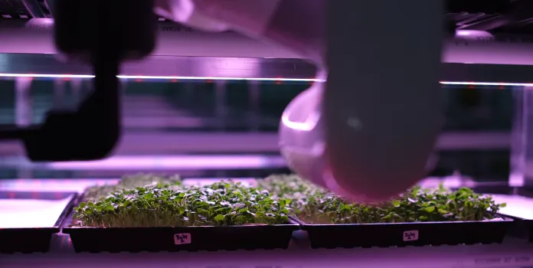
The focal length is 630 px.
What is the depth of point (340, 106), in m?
0.418
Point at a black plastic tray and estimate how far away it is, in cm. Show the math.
Position in the image: (178, 236)
Opposite edges: (63, 232), (299, 227)
Apparent span = √((299 - 63)² + (232 - 227)²) = 236 px
Physical span ≈ 28.0 cm
Depth = focal length · physical span / apparent span = 630 · 28.0 / 236 = 74.7 cm
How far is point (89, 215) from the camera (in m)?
0.771
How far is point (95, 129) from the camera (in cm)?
43.5
